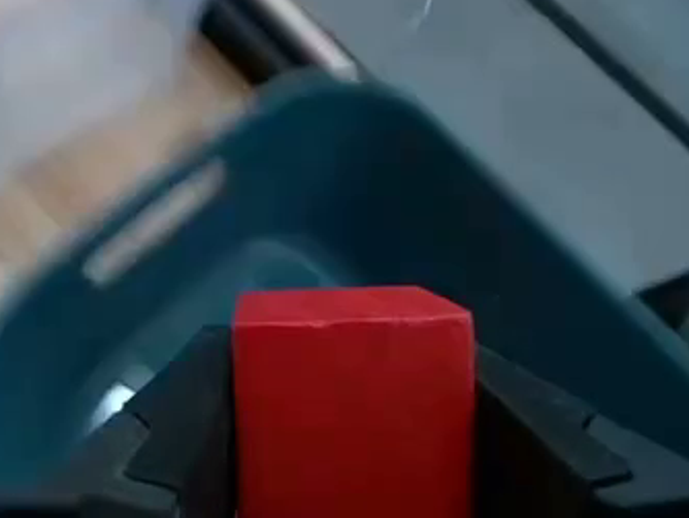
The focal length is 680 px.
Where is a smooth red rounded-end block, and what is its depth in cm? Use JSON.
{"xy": [353, 358], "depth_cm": 7.9}
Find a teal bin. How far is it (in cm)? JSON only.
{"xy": [335, 197], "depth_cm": 22.3}
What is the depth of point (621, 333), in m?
0.183
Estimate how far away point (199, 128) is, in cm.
25.8
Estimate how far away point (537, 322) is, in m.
0.202
